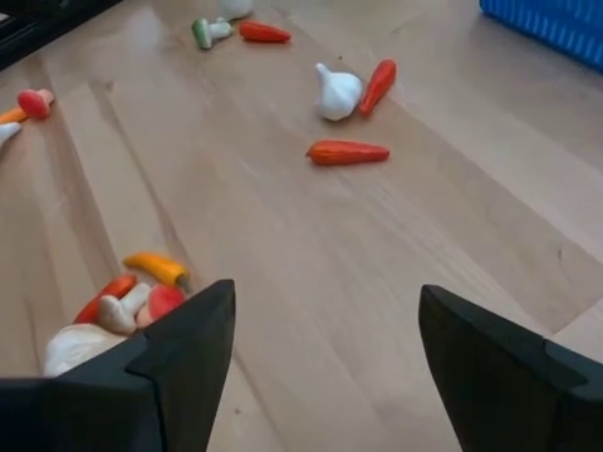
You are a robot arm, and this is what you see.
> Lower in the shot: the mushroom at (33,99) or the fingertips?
the fingertips
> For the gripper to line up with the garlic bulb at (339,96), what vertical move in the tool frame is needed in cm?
4.1 up
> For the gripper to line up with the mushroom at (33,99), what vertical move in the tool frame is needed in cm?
3.4 up
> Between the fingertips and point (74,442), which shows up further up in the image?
the fingertips
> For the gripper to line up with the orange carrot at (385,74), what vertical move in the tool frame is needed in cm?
5.6 up
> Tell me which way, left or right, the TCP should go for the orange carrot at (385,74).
right
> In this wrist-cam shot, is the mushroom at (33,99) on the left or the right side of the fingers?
left
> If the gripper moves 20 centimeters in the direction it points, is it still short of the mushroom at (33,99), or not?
yes
